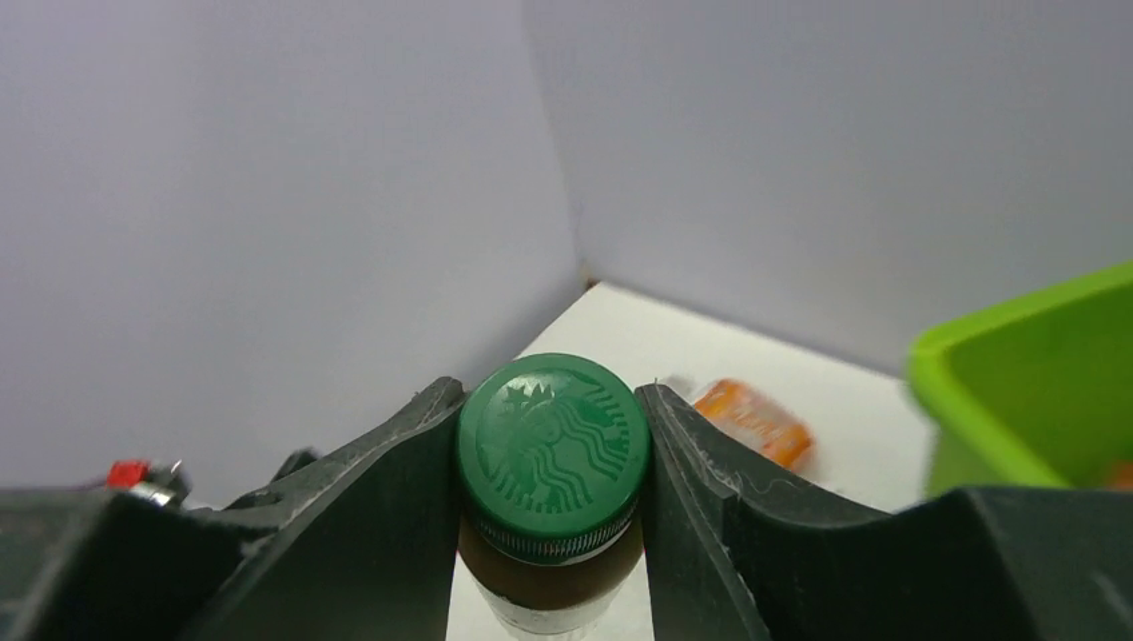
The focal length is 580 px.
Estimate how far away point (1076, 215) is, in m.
0.560
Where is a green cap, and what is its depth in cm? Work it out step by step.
Position in the image: (552, 437)
Edge pixels: (553, 354), (553, 564)
Size in the image = 564 - 354 = 210 px
Real size ≈ 4.0 cm
Depth = focal length × real size / size in the image = 580 × 4.0 / 210 = 11.0 cm
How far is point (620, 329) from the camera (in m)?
1.000
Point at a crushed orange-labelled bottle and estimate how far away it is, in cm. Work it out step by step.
Position in the image: (744, 414)
Edge pixels: (706, 389), (809, 455)
Size in the image = √((809 - 706)² + (455 - 389)²) = 122 px
Real size ≈ 14.5 cm
Depth = focal length × real size / size in the image = 580 × 14.5 / 122 = 68.9 cm
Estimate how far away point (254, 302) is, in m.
0.678
